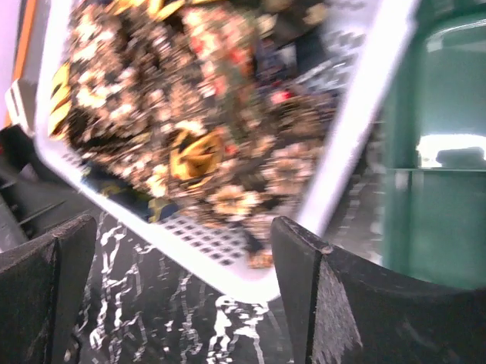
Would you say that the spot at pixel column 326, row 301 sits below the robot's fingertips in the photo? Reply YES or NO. YES
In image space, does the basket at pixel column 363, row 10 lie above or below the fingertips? above
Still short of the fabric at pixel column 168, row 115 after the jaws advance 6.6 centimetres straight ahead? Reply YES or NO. YES
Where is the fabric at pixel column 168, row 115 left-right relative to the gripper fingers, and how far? left: 1.3 centimetres
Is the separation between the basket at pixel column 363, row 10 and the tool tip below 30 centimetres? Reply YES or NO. YES
